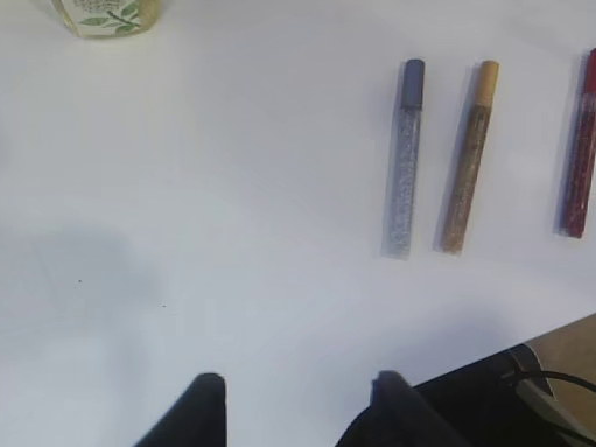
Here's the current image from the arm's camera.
Q: How far must the end effector move forward until its tips are level with the silver glitter glue pen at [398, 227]?
A. 19.6 inches
B. 9.8 inches
C. 4.9 inches
A: B.
Q: am I lined up on the silver glitter glue pen to within 2 inches
A. Yes
B. No
A: B.
